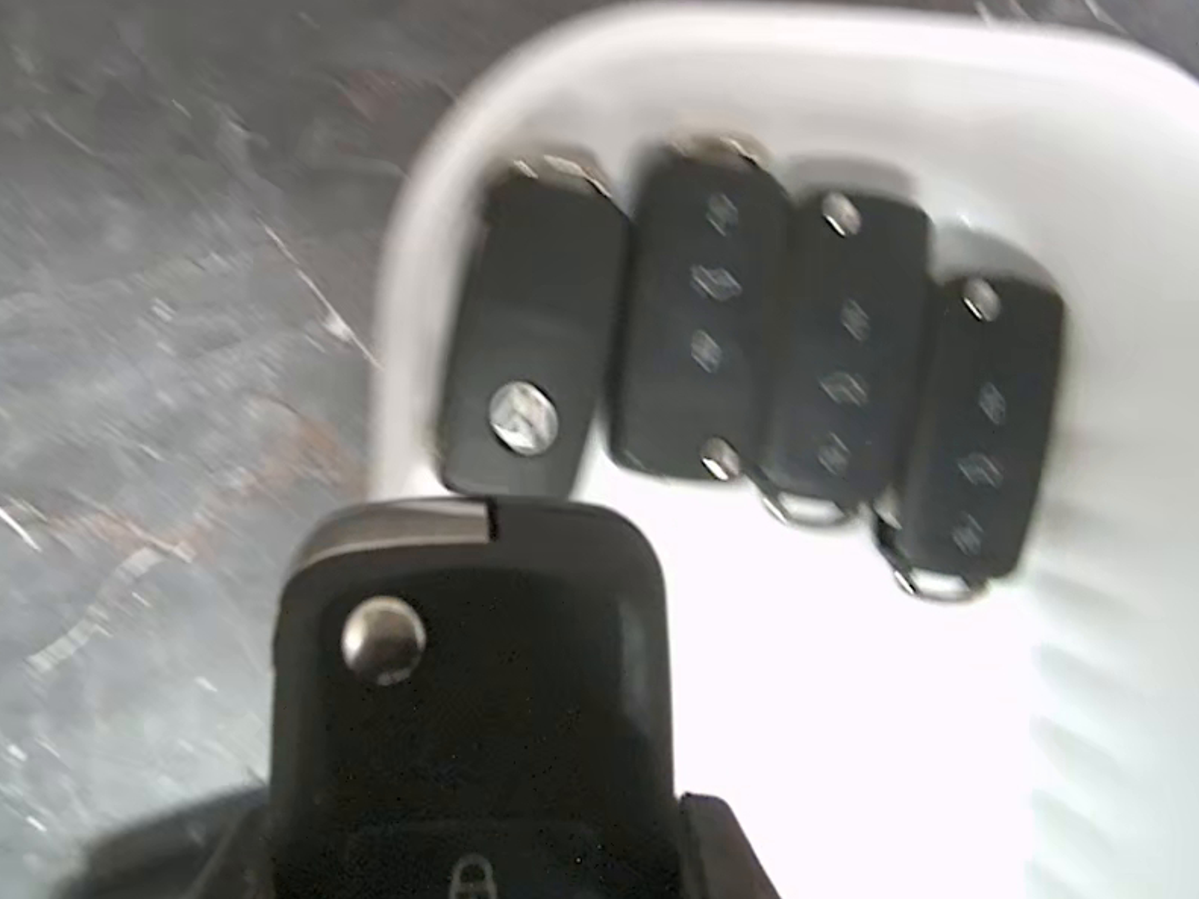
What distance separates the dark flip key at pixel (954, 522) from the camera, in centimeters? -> 21.9 centimeters
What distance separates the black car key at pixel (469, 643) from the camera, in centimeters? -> 7.9 centimeters
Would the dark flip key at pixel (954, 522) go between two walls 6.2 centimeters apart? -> Yes
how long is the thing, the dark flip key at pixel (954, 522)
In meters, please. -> 0.067 meters
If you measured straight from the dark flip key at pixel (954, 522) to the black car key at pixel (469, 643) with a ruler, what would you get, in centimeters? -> 17.5 centimeters
